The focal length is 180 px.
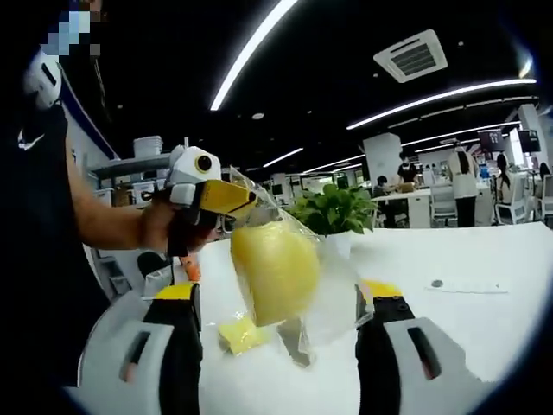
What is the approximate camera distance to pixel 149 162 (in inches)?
70.92

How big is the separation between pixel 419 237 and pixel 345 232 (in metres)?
0.450

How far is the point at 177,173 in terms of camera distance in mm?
220

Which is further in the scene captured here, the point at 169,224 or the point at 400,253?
the point at 400,253

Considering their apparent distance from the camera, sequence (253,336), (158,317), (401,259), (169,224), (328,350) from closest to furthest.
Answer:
(158,317)
(169,224)
(328,350)
(253,336)
(401,259)

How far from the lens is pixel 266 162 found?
5.859 metres

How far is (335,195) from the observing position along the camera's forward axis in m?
0.663

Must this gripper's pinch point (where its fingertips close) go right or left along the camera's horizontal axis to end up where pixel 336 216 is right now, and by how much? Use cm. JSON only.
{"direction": "right", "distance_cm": 19.6}

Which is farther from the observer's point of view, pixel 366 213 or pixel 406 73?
pixel 406 73

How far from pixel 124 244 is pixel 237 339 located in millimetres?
280

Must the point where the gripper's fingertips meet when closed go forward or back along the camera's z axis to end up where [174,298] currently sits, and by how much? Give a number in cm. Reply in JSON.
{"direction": "back", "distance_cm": 4.9}

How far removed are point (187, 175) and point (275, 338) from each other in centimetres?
37.4

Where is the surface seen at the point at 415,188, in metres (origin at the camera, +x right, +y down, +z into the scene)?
(2.775, -0.309, 2.911)

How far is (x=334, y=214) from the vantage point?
0.626 metres

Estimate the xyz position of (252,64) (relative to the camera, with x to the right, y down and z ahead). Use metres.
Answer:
(-0.339, -1.900, 1.928)

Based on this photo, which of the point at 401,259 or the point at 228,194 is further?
the point at 401,259

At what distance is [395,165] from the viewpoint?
173.11 inches

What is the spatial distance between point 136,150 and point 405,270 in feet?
9.033

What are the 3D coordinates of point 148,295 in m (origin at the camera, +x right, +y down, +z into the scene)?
(-0.826, 0.581, 0.836)

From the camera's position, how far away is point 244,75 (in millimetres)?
2152

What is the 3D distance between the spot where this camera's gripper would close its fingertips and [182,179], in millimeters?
191

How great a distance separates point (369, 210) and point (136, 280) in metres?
1.478

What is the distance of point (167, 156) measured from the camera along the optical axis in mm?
1830

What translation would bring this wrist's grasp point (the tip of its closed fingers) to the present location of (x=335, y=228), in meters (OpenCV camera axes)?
(0.214, 0.040, 0.555)

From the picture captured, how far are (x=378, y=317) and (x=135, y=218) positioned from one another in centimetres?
31.5

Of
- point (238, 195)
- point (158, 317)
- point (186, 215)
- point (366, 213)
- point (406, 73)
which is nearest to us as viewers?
point (158, 317)

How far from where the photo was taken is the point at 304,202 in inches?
28.88
